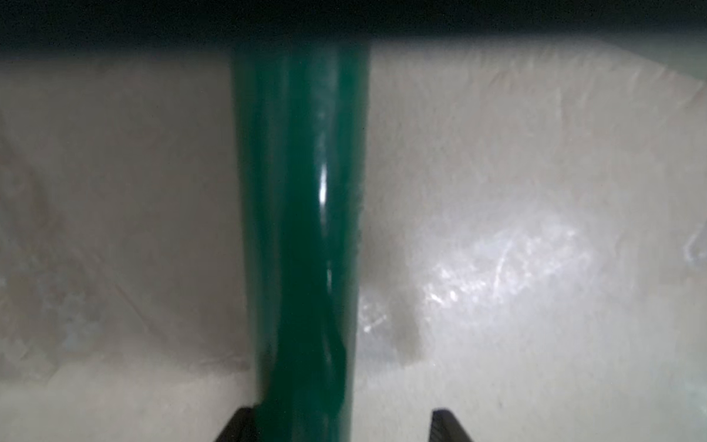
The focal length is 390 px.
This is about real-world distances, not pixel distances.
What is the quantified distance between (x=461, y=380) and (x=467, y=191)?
54 mm

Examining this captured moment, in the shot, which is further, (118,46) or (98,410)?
(98,410)

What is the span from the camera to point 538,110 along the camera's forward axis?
0.086 m

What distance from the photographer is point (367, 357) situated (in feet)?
0.361

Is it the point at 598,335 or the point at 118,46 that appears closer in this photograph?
the point at 118,46

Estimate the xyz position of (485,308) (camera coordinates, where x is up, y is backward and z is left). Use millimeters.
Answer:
(-22, -106, -35)

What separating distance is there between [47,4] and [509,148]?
9.8 cm

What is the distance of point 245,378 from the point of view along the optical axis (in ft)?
0.363

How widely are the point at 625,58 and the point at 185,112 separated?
0.093 metres

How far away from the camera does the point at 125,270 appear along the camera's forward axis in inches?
3.79

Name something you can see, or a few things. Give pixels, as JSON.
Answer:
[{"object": "shaft", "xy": [297, 230]}]

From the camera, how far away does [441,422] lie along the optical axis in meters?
0.091

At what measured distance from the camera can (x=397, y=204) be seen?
0.093 m

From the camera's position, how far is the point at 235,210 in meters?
0.091

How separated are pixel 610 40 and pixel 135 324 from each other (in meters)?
0.127

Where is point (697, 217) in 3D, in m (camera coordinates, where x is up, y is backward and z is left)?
(0.001, -0.098, -0.085)

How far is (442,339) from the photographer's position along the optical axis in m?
0.109
